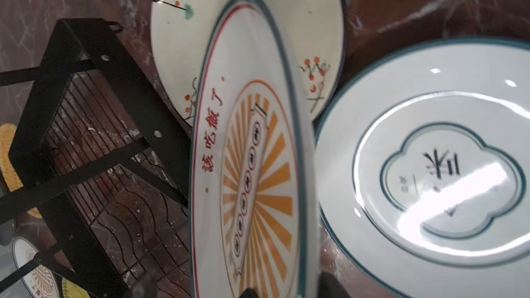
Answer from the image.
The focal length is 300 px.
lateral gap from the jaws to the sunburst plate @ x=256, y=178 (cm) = 0.9 right
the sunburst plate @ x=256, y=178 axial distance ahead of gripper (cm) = 5.1
